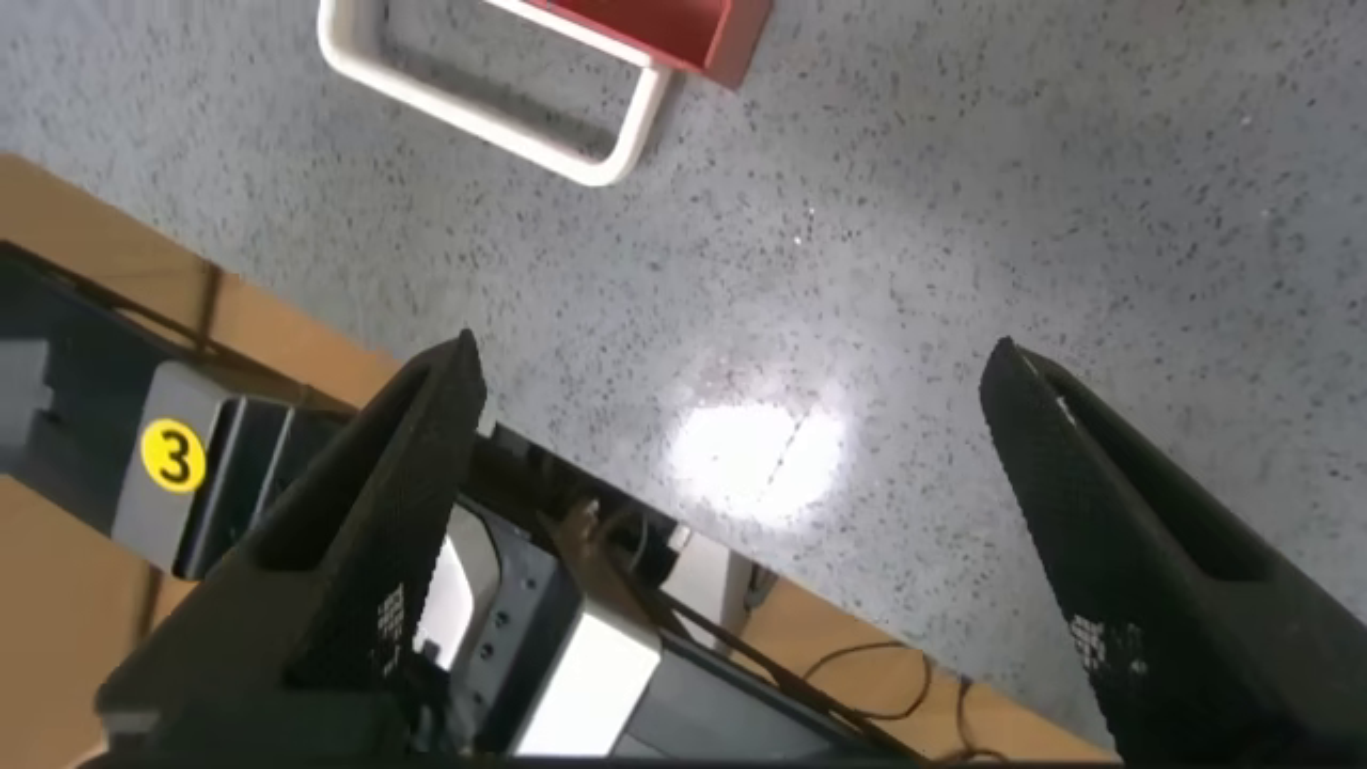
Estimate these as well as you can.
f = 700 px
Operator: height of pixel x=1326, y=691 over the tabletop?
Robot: It's 23.6 cm up.
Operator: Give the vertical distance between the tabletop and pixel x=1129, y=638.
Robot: Its height is 21.9 cm.
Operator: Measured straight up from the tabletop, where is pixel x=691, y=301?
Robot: Its height is 0.0 cm.
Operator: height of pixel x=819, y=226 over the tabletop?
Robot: Its height is 0.0 cm.
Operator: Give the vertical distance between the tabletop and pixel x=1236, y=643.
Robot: Its height is 23.2 cm.
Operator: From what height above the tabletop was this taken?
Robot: It's 30.4 cm up.
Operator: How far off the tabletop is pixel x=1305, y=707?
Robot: Its height is 23.9 cm.
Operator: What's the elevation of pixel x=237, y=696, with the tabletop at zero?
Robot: Its height is 26.2 cm.
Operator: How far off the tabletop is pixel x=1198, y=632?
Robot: Its height is 22.9 cm.
